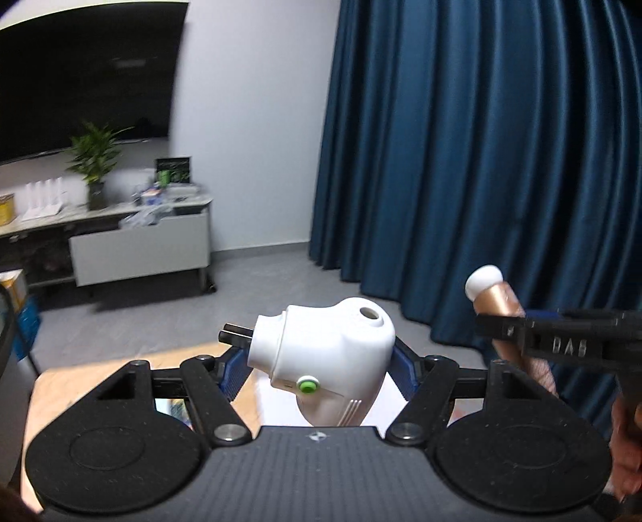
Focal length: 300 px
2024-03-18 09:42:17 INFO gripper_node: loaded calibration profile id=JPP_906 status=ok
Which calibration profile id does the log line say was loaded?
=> The loaded calibration profile id is JPP_906.
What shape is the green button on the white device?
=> Round
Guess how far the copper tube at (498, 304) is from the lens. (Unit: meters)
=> approximately 0.18 metres
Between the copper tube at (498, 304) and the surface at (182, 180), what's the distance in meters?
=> approximately 1.52 metres
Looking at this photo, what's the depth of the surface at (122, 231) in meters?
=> approximately 0.97 metres
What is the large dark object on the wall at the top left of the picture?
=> A flat-screen TV
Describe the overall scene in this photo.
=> A black gripper holds a white plug-in device with a green button above a light wooden table. Behind it is a room with a grey floor, a low cabinet with a plant and other items on it, and long drapes on the right. Another gripper at the right edge holds a copper-coloured item with a white end.
